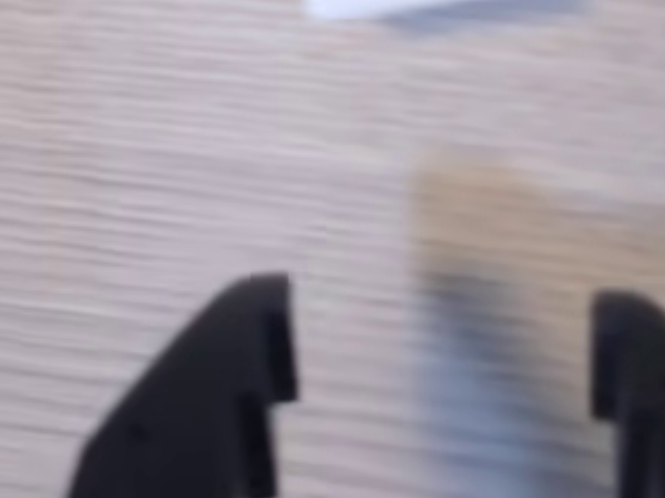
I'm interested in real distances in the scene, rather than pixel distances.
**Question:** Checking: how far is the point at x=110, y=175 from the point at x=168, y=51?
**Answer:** ~2.3 cm

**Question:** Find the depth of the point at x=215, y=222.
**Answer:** ~17.3 cm

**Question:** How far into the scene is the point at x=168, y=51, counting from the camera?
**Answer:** ~17.1 cm

